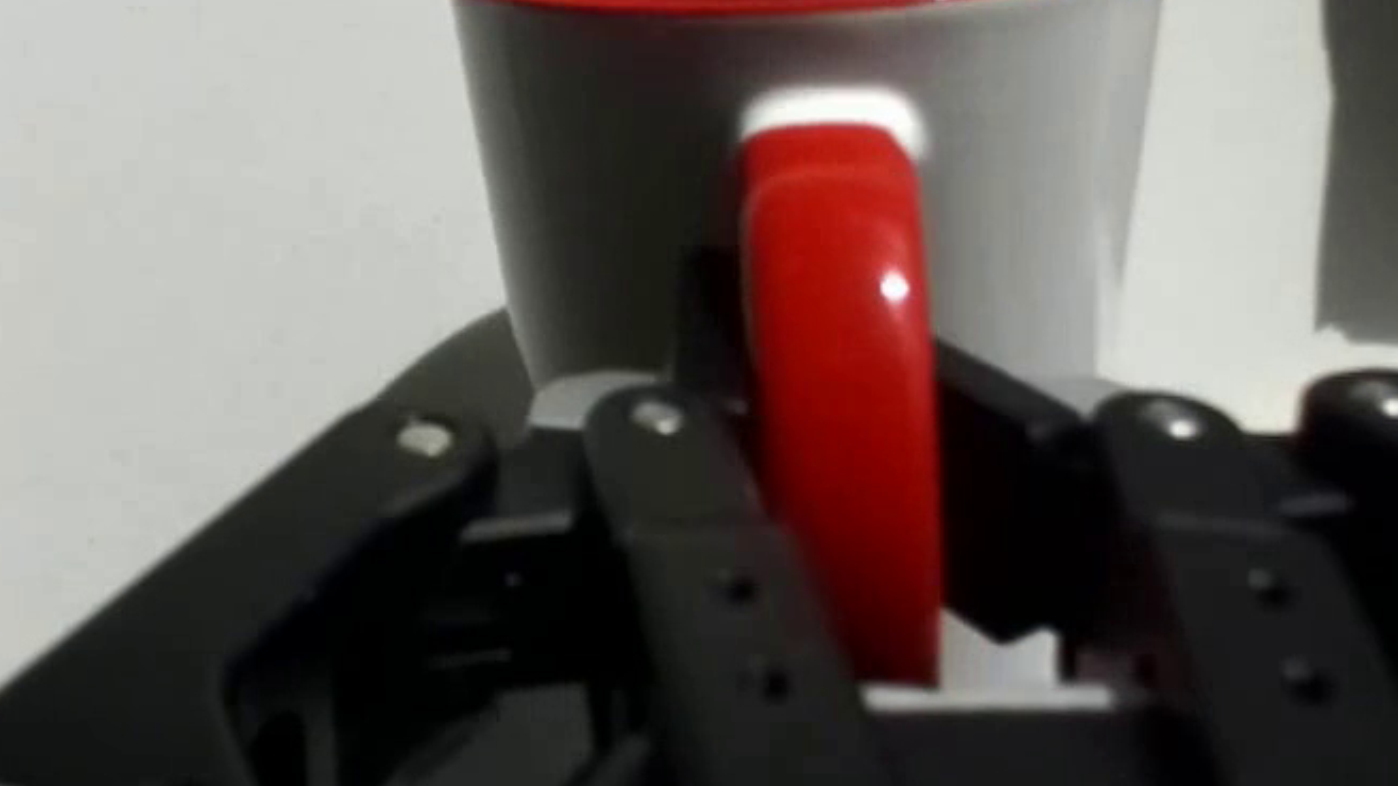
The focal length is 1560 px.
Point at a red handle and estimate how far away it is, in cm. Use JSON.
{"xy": [827, 231], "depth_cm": 13.4}
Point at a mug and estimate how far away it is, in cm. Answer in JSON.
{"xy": [751, 60], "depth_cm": 15.3}
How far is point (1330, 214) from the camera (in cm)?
27.1
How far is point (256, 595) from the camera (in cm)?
10.5
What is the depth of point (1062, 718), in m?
0.095
